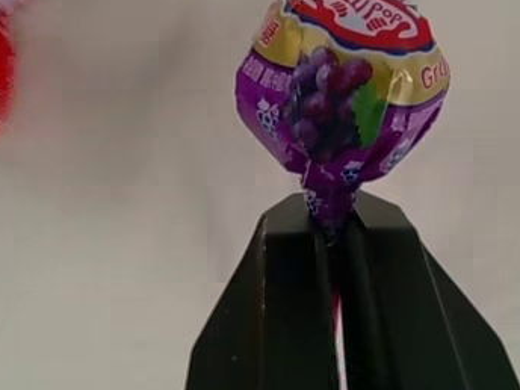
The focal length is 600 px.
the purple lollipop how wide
2.9 cm

